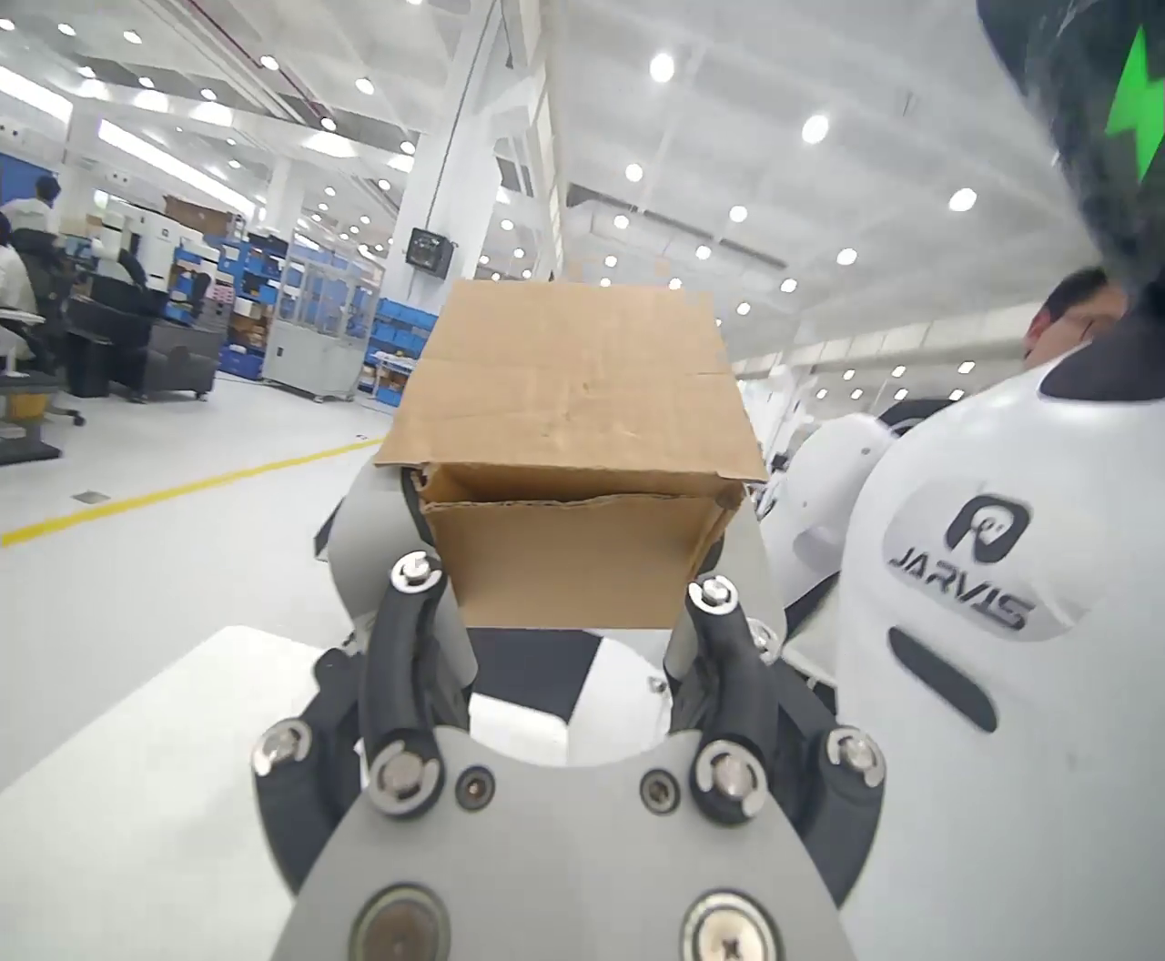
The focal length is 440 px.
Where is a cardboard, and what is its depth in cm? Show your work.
Location: (576, 429)
Edge pixels: (379, 452), (760, 457)
Span in pixels = sqrt((760 - 379)^2 + (457 - 452)^2) = 381 px
Actual span ≈ 8.8 cm
Distance = focal length * actual span / span in pixels = 440 * 8.8 / 381 = 10.2 cm
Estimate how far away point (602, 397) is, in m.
0.107
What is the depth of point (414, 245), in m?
6.141
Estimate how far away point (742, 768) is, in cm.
6.0
